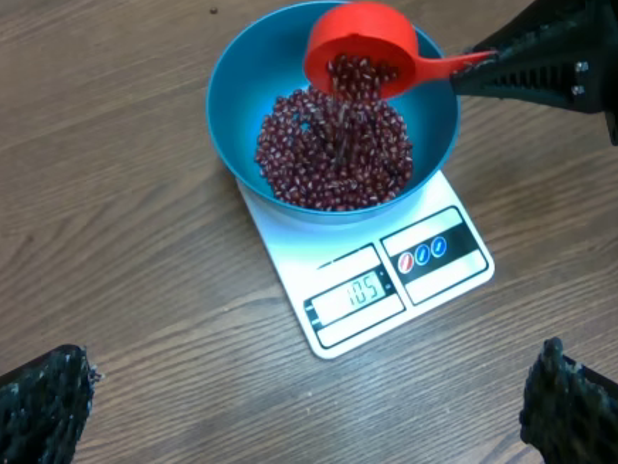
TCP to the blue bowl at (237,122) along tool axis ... 261 millimeters
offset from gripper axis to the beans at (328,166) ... right: 9 millimeters and down: 50 millimeters
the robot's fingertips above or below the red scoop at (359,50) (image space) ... below
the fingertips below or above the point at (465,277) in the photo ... below
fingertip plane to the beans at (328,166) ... 252 millimeters
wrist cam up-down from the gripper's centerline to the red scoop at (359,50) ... up: 41 millimeters
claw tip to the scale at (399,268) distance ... 257 millimeters
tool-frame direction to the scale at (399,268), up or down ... down
